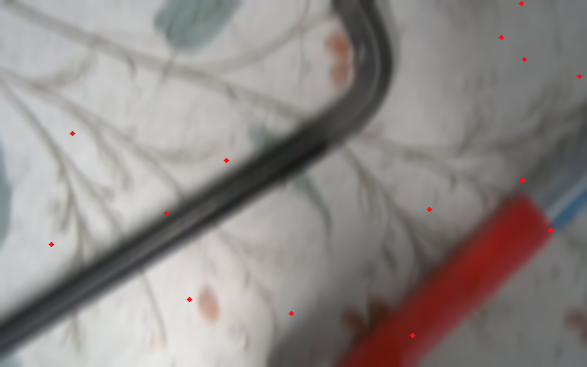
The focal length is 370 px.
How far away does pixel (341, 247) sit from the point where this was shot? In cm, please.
Roughly 9.2 cm
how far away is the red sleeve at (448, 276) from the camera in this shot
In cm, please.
Roughly 8.3 cm
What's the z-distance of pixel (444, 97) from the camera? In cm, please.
Roughly 8.4 cm
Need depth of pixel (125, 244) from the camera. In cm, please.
Roughly 10.1 cm
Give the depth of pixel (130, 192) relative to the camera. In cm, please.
Roughly 10.0 cm
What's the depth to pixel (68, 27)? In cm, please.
Roughly 9.7 cm
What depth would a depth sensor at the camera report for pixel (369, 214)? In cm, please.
Roughly 9.0 cm
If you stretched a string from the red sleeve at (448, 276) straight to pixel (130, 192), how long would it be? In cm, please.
Roughly 8.1 cm
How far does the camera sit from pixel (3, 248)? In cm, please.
Roughly 10.8 cm
